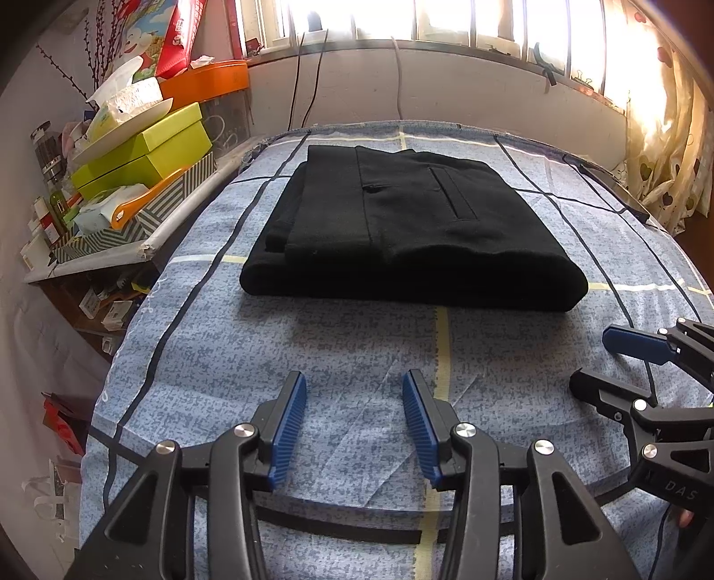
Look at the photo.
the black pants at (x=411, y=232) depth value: 16 centimeters
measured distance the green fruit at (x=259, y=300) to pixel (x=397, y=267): not in frame
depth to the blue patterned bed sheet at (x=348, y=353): 14 centimeters
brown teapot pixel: no brown teapot in view
